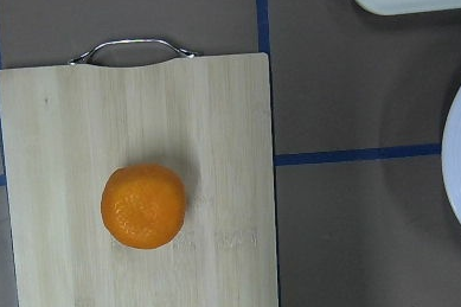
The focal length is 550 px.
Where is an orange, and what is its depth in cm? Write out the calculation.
Location: (142, 204)
Endpoints: (101, 206), (186, 206)
Size in the image = 186 - 101 = 85 px
Physical size ≈ 6.9 cm
Depth = focal length · physical size / size in the image = 550 · 6.9 / 85 = 44.6 cm
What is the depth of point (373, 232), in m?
0.499
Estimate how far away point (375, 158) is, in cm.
49.0
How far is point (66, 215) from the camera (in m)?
0.498
